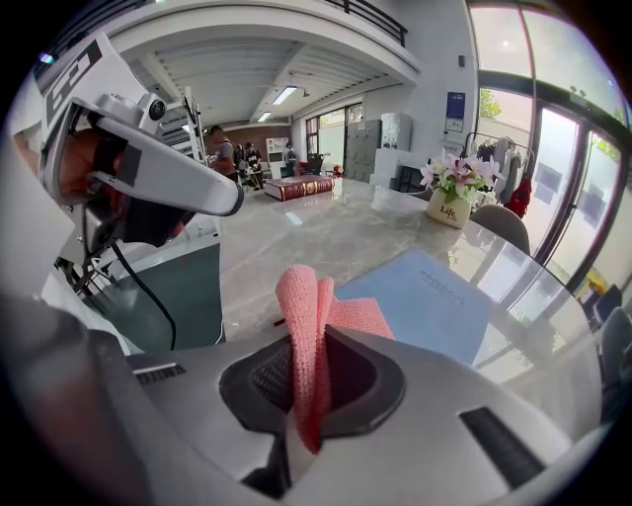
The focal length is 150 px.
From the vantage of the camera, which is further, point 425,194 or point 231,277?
point 425,194

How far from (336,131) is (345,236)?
489.8 centimetres

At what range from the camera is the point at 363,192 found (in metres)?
0.543

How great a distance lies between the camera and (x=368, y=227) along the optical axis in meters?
0.299

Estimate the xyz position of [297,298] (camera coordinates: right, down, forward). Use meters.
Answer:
(-0.013, 0.031, 0.094)

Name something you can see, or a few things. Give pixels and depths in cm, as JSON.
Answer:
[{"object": "pink cloth", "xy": [300, 305], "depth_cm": 9.2}]

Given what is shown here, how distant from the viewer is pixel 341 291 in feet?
0.535

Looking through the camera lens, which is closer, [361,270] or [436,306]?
[436,306]

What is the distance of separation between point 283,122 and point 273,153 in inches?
51.38

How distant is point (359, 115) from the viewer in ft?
9.362

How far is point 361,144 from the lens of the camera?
105.55 inches

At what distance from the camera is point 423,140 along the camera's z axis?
6.434 feet

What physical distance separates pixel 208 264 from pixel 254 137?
535.8 cm

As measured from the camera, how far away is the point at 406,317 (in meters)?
0.130

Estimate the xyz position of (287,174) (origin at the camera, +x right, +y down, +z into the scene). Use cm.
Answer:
(-113.6, -294.3, 521.7)

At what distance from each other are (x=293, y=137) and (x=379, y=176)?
14.112ft

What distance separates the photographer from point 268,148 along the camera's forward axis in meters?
4.759
